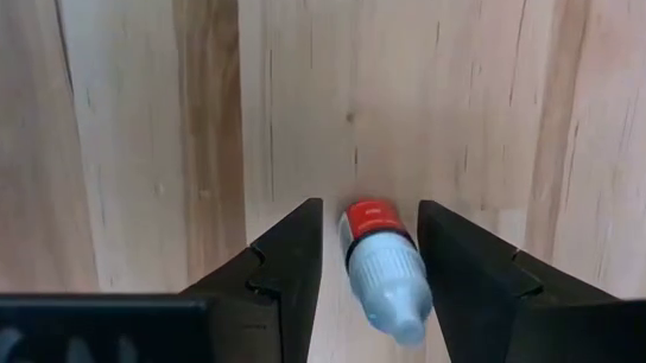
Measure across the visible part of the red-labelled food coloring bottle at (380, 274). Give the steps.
Physical span ≈ 1.8 cm
Endpoints: (349, 283), (423, 263)
Span in pixels = √((423 - 349)² + (283 - 263)²) = 77 px
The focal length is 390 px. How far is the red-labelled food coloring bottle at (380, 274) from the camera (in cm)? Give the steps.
Depth = focal length × physical span / span in pixels = 390 × 1.8 / 77 = 9.1 cm
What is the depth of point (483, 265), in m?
0.070
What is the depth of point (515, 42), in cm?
11.1
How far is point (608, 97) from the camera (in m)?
0.117
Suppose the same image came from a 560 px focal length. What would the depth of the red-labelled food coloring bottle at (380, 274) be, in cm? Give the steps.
Depth = focal length × physical span / span in pixels = 560 × 1.8 / 77 = 13.1 cm
